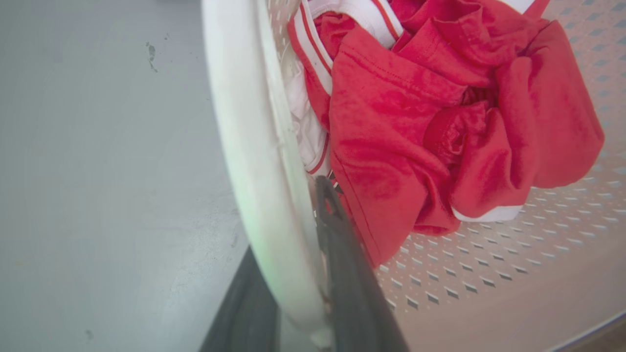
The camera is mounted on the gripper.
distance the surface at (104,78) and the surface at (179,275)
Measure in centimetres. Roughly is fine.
Roughly 29 centimetres.
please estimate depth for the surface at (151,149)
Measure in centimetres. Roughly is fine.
That's 33 centimetres.
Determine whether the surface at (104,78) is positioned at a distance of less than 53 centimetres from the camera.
Yep.
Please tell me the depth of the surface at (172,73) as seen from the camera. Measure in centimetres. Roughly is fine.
About 33 centimetres from the camera.
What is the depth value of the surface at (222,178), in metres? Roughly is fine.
Roughly 0.34 metres.
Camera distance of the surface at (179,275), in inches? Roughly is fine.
Roughly 13 inches from the viewpoint.
